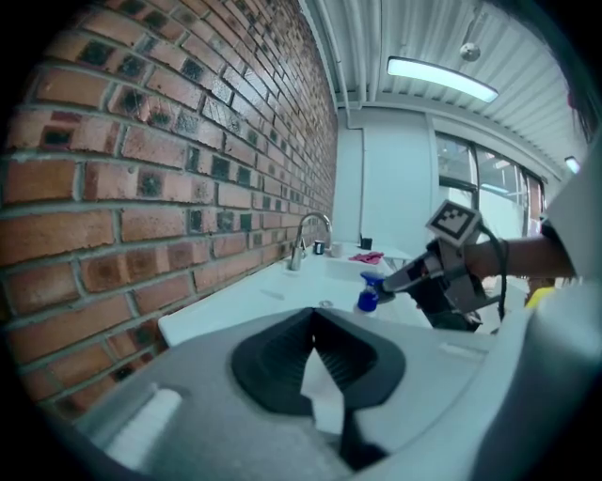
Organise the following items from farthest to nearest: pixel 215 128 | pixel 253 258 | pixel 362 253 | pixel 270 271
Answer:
pixel 362 253 > pixel 270 271 > pixel 253 258 > pixel 215 128

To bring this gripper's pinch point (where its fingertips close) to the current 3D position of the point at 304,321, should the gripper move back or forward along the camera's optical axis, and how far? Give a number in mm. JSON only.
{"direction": "back", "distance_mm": 18}

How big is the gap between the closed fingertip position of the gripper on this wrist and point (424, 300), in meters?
0.210

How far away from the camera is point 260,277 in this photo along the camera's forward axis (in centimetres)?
44.6

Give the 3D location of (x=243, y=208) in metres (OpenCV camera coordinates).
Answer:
(-0.173, -0.085, 0.363)

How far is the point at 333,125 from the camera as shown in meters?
1.335

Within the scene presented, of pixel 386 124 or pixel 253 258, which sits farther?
pixel 386 124

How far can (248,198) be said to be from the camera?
376mm

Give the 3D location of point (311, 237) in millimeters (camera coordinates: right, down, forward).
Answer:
(37, -15, 1016)

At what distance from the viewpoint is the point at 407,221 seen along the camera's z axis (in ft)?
5.163

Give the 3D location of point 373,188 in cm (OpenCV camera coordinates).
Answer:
(84.1, -64.0, 162.7)

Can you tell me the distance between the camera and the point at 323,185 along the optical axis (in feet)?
3.823

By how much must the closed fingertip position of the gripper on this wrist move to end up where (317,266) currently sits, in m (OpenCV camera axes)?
(0.050, 0.092, 0.638)

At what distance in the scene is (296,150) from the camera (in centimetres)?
60.8

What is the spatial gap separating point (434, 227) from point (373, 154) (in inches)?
73.77

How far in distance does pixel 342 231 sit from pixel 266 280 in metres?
1.492

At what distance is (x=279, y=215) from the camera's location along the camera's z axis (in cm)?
55.6

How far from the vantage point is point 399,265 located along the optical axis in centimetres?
140.4

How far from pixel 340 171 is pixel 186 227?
1.836m

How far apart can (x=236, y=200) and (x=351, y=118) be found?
2109 millimetres

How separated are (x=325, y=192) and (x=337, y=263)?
73.3 cm

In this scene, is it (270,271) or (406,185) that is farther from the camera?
(406,185)

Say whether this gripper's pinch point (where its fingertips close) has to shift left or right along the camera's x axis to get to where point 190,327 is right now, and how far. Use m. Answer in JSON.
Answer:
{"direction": "left", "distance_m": 0.227}

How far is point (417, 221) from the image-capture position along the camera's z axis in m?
1.542

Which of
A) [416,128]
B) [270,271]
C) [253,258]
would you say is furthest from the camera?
[416,128]

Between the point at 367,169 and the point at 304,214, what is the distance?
4.364 ft

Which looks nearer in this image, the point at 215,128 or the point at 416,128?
the point at 215,128
